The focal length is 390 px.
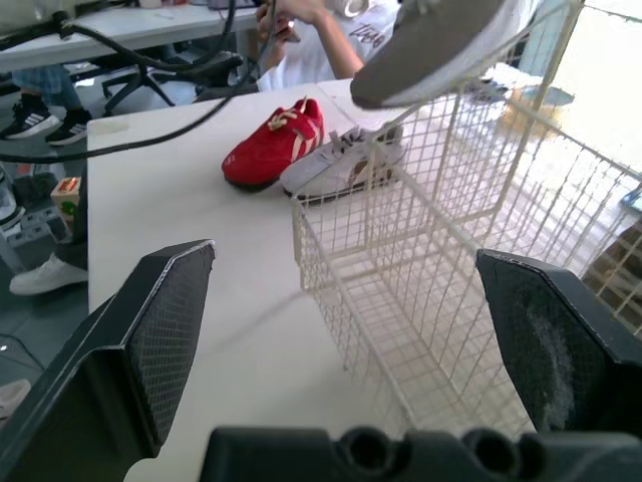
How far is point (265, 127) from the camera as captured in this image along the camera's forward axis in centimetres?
49.3

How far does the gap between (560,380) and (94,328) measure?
0.078 metres

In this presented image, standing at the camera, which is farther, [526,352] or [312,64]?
[312,64]

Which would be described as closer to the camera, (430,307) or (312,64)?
(430,307)

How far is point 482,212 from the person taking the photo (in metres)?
0.391

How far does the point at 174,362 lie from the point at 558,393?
0.070 meters

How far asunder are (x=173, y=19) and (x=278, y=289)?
3.576 ft

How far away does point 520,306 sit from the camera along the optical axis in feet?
0.261

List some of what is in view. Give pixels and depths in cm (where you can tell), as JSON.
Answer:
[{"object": "person", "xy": [331, 49], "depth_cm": 86.1}, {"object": "wheeled office chair", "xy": [139, 82]}, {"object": "desk", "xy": [129, 22]}]

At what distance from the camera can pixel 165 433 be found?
7.0 centimetres

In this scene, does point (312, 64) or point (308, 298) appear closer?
point (308, 298)

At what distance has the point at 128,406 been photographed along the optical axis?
63mm

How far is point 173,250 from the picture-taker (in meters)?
0.085

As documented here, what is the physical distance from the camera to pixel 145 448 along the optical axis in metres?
0.068

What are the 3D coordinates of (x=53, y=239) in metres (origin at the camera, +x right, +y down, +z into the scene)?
(-0.855, 0.000, 1.239)

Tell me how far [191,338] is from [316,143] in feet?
1.478

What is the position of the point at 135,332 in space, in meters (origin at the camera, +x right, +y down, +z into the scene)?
(-0.029, 0.014, 0.061)

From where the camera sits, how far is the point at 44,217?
1215 millimetres
